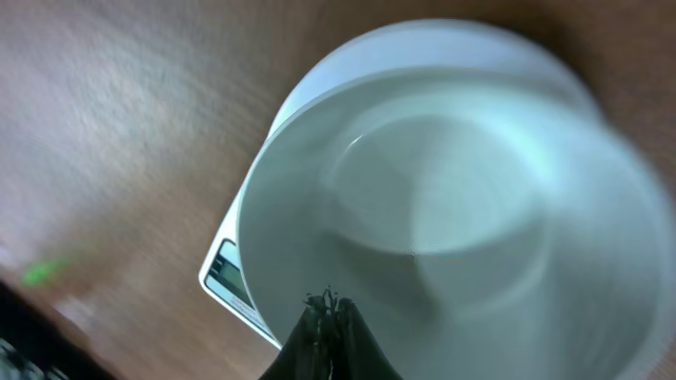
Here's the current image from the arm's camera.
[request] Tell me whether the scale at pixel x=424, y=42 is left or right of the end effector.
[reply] That's right.
